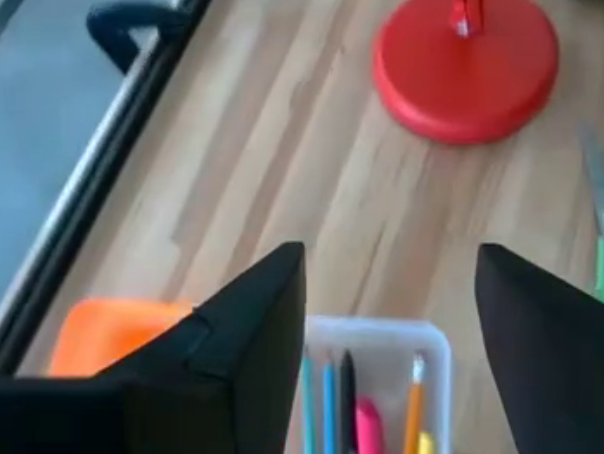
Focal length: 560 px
The estimated depth of the box at pixel (374, 413) from the camera is thirty-six centimetres.
